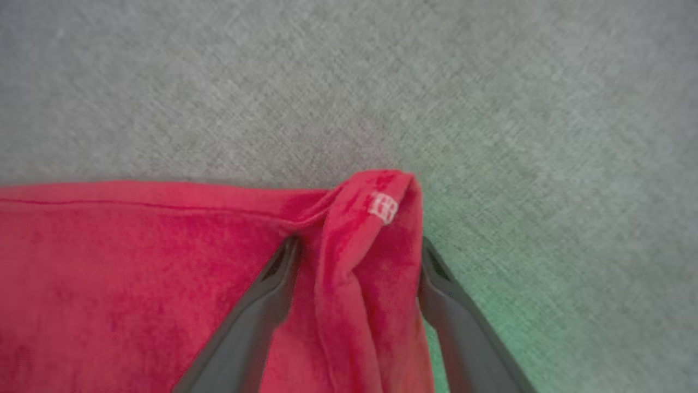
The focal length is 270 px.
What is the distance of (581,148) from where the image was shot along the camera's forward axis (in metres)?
0.092

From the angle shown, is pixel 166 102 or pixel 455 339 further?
pixel 166 102

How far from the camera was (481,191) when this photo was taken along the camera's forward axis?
96 mm

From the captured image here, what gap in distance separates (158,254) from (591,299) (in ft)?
0.535

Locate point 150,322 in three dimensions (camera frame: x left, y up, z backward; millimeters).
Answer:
(77, -50, -103)

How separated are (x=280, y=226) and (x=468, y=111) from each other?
3.12 inches

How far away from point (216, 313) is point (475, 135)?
0.379 ft

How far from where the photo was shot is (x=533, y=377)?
0.097 metres

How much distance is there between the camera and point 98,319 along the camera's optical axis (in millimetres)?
104

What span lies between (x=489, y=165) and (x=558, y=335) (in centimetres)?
6.7

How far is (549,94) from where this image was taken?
92 mm

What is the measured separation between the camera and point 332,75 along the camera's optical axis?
0.096 m

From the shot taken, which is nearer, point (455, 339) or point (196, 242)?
point (455, 339)

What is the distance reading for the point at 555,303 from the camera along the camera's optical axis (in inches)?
3.75

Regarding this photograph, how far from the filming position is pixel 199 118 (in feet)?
0.325

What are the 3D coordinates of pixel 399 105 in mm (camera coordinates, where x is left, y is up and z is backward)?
(-19, 32, -96)

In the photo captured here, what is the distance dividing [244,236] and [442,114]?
8.5 centimetres

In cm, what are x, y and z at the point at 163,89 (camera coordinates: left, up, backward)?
(6.8, 3.9, -9.9)

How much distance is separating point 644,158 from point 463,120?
0.065 m

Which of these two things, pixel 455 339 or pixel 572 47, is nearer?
pixel 455 339

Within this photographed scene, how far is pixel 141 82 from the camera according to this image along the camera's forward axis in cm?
9.9
